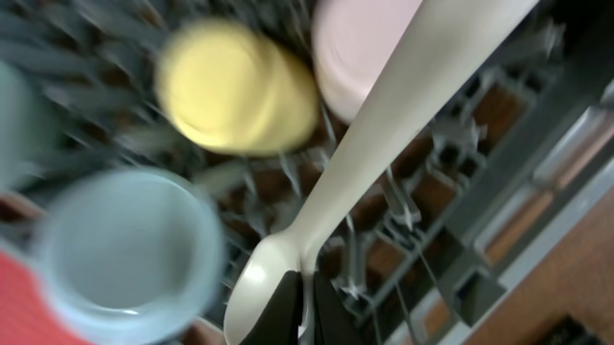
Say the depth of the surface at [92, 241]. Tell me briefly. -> The surface at [92, 241] sits 0.174 meters from the camera.
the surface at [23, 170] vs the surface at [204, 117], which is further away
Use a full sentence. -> Between the surface at [204, 117] and the surface at [23, 170], the one that lies farther from the camera is the surface at [23, 170].
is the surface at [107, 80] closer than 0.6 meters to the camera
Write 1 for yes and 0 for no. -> 1
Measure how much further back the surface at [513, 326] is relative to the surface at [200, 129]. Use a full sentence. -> With the surface at [200, 129] set to zero depth, the surface at [513, 326] sits at 0.118 meters.
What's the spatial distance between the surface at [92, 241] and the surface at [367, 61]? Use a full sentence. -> The surface at [92, 241] and the surface at [367, 61] sit about 0.186 meters from each other.
